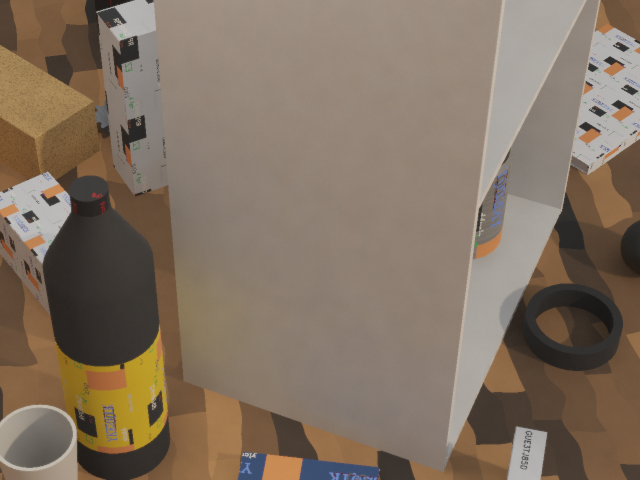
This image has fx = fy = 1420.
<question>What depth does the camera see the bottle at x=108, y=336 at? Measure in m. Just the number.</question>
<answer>1.13</answer>
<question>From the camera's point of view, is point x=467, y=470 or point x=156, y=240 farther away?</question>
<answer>point x=156, y=240</answer>
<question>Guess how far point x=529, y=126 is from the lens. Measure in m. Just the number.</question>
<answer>1.46</answer>
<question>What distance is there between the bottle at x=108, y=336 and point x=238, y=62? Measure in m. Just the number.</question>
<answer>0.25</answer>
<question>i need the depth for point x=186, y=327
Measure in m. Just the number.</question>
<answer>1.29</answer>
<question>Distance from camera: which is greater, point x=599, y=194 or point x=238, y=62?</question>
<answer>point x=599, y=194</answer>
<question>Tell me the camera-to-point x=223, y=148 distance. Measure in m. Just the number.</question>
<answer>1.12</answer>
